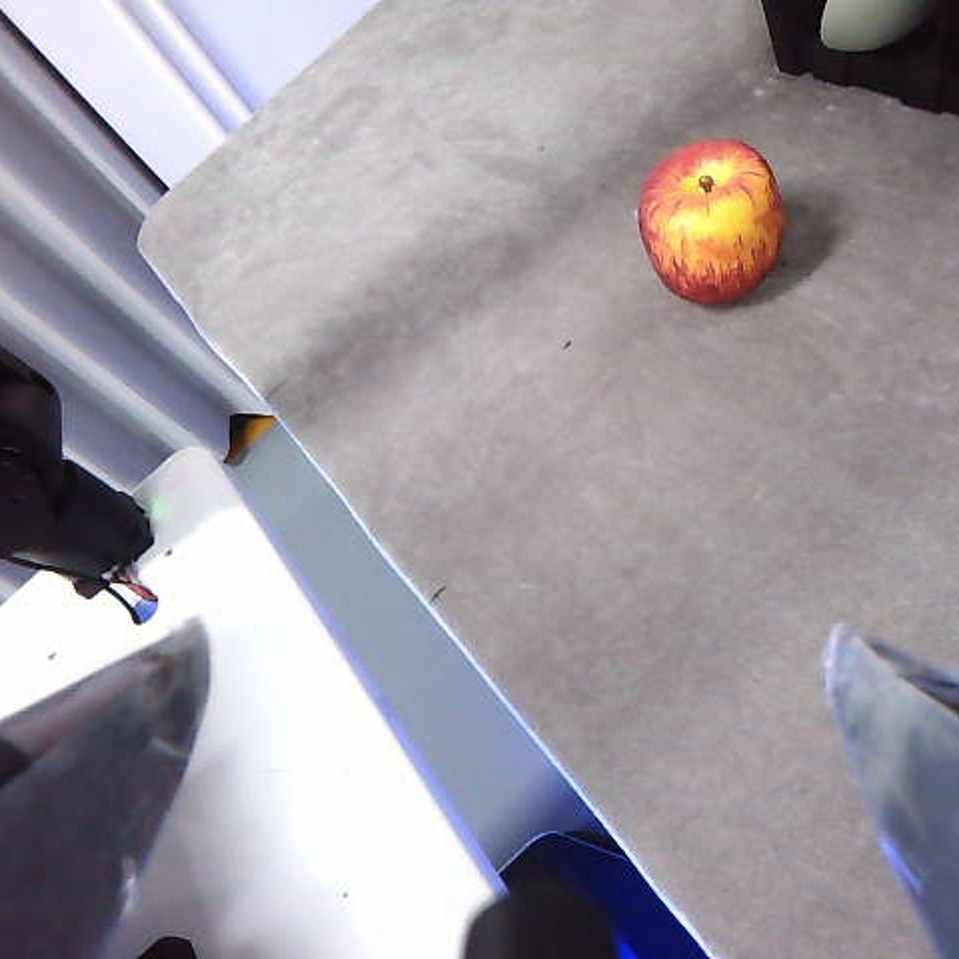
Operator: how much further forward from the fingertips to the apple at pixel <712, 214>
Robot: 323mm
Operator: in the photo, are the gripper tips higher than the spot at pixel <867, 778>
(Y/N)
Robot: Y
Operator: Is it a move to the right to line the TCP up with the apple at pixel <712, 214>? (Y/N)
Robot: Y
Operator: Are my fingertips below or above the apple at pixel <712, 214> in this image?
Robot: below
